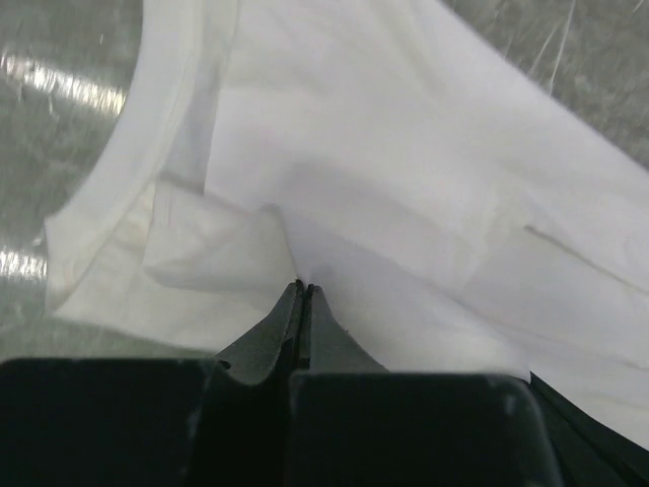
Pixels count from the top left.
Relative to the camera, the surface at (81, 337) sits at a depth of 23.1cm.
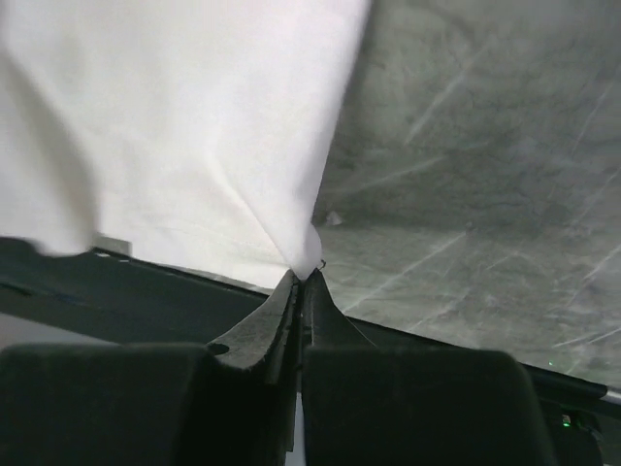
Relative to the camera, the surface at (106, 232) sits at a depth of 20.5cm.
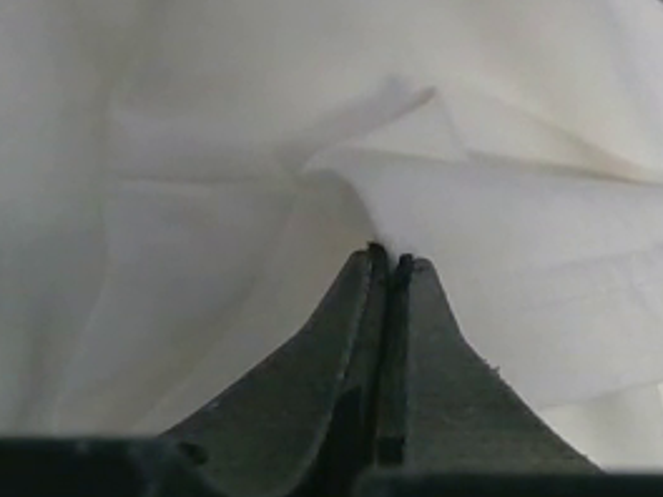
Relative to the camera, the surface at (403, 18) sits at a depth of 17.9cm.
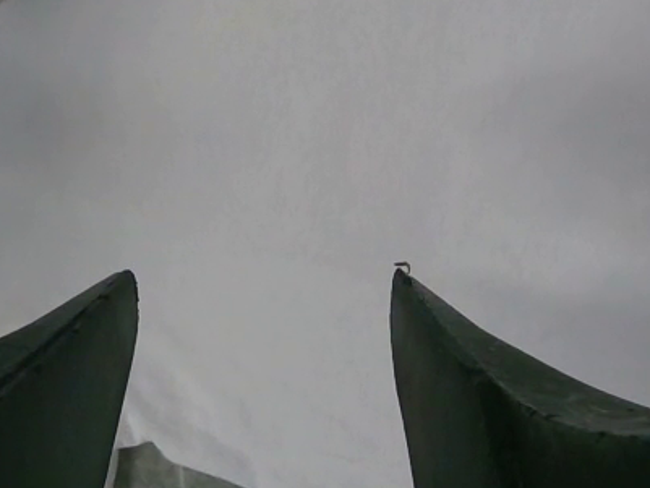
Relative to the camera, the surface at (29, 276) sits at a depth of 38.3cm.
